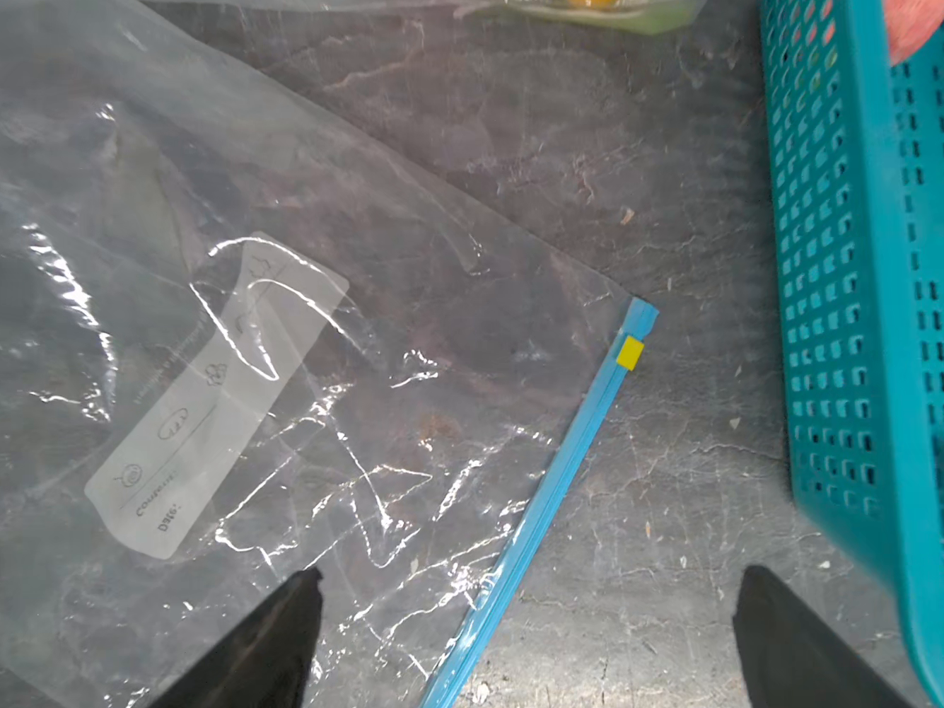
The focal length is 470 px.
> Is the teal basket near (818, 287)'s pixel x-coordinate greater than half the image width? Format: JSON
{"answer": "yes"}
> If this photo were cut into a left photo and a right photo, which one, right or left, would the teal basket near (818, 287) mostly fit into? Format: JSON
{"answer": "right"}
